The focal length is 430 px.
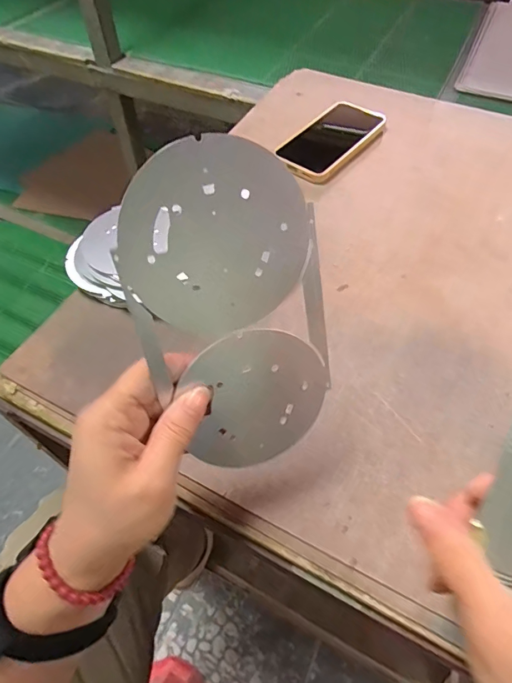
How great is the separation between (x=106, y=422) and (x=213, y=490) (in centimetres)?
13.6

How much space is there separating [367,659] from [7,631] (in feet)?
2.113

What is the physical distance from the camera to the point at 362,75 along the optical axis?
772mm

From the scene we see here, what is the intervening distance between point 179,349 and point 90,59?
0.831m

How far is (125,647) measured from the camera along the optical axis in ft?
1.155

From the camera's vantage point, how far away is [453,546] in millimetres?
186

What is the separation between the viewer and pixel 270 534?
31.2 cm

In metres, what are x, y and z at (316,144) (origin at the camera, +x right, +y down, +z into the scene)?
(0.080, -0.259, 0.567)

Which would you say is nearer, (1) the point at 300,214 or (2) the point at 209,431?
(1) the point at 300,214

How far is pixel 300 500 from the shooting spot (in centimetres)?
31.9

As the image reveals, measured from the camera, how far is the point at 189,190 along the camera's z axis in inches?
7.78

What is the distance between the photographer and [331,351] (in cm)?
38.8

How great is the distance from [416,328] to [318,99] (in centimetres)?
40.2

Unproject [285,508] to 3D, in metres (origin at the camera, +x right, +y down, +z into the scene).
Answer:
(0.021, 0.122, 0.316)

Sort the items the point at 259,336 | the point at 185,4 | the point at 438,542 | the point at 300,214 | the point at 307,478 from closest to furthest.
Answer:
the point at 438,542, the point at 300,214, the point at 259,336, the point at 307,478, the point at 185,4

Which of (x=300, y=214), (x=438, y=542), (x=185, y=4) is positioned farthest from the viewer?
(x=185, y=4)

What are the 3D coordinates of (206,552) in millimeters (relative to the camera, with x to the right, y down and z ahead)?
(-82, 348, 714)

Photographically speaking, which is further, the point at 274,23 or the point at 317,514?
the point at 274,23

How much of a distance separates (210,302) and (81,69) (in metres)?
0.812

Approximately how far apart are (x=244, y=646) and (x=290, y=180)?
996mm

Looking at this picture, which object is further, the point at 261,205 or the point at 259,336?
the point at 259,336

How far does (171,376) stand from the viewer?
0.772ft

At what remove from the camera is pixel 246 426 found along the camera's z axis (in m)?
0.267
